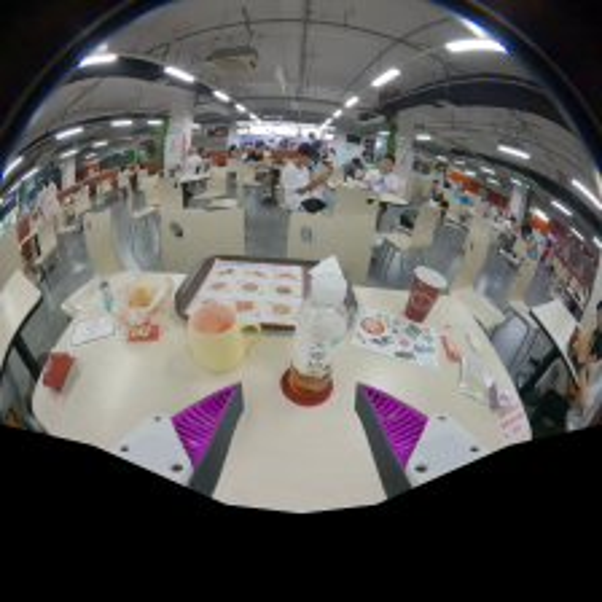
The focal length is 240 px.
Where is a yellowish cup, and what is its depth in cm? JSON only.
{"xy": [219, 342], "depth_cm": 34.7}
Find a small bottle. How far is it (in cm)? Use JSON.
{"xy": [323, 315], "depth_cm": 27.9}
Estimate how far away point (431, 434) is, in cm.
7.9
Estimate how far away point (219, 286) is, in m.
0.589
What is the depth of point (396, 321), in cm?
55.7
